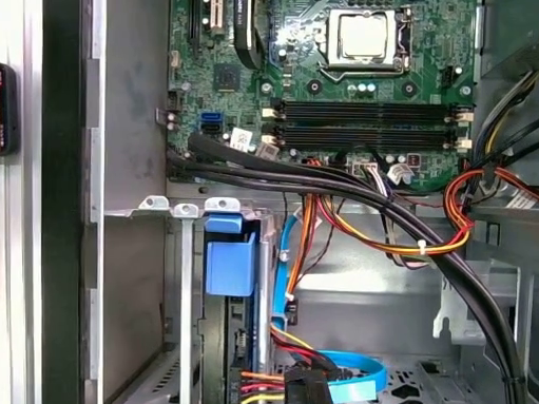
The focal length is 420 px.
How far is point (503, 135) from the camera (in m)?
0.331
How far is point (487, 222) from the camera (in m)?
0.293
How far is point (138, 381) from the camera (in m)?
0.281
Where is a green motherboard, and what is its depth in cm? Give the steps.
Pixel: (326, 15)
Edge pixels: (170, 65), (472, 77)
Span in the image = √((472 − 170)² + (77 − 65)²) = 302 px
True span ≈ 24.1 cm
Distance = focal length × true span ÷ span in the image = 420 × 24.1 ÷ 302 = 33.5 cm
